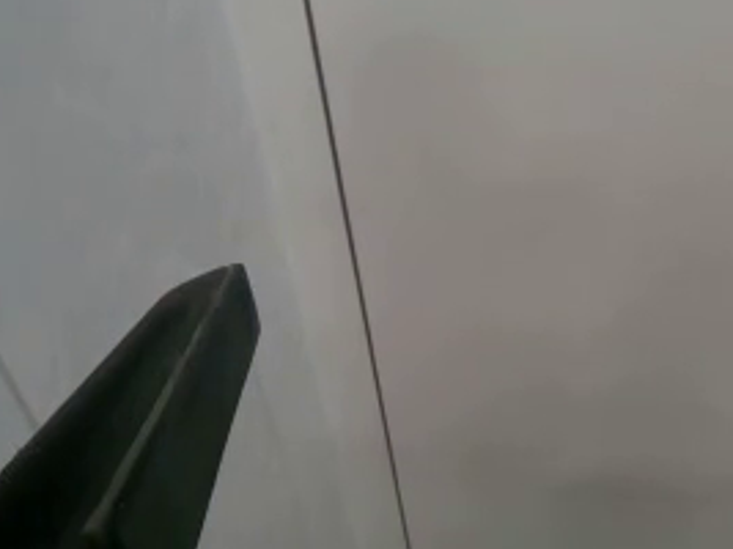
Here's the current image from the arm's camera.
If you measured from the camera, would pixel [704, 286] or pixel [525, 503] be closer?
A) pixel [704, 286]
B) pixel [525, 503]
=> A
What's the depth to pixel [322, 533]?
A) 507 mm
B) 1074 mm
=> A
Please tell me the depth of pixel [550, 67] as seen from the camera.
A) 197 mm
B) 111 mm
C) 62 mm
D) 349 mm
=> D
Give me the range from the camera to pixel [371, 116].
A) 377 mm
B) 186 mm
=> A
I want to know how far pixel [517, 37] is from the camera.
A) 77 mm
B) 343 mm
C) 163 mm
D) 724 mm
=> B
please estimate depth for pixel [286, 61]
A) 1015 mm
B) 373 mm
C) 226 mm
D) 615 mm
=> B
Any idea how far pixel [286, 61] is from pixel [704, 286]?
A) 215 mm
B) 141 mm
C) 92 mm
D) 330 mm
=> A
